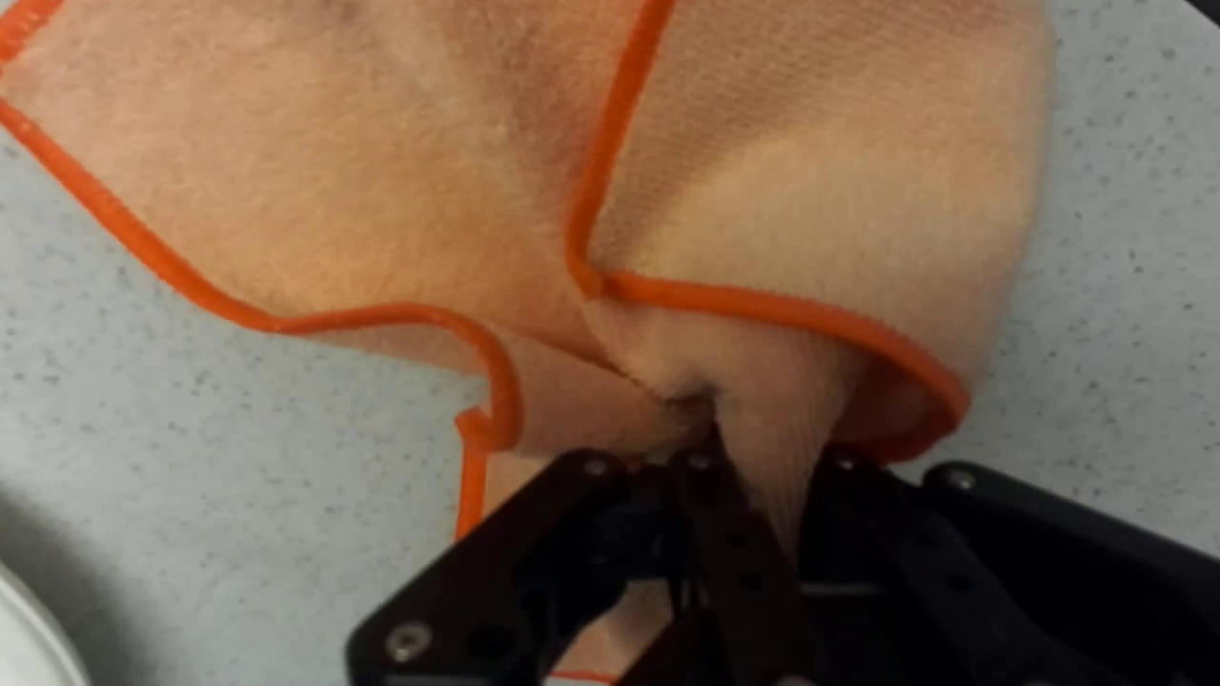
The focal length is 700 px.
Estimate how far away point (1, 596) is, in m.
0.17
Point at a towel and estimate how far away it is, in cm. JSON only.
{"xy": [381, 211], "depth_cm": 14.1}
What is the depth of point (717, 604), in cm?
8.5
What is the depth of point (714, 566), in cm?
9.2
